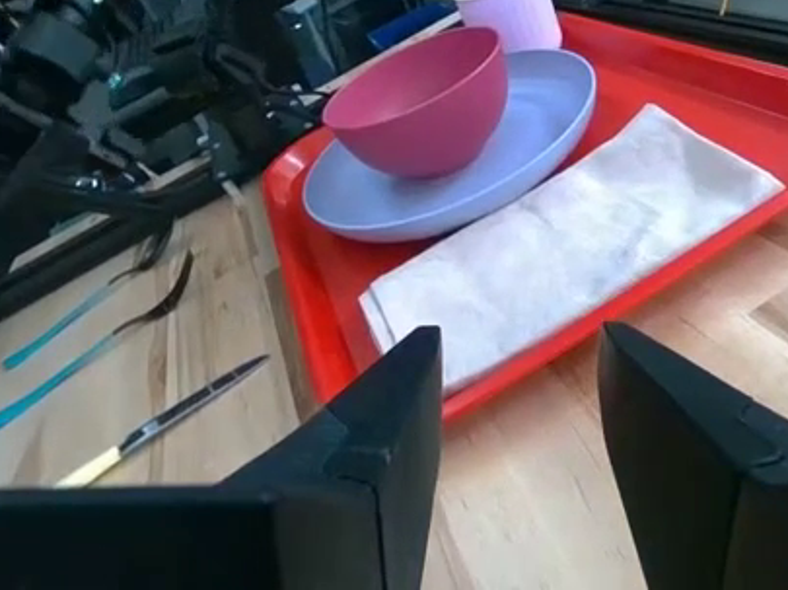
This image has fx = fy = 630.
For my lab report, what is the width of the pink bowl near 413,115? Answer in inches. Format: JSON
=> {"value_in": 5}
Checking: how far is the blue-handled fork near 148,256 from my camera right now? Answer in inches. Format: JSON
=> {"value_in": 25}
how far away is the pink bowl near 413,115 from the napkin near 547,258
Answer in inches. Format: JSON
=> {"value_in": 5}
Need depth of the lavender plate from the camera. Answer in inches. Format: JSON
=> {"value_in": 20}
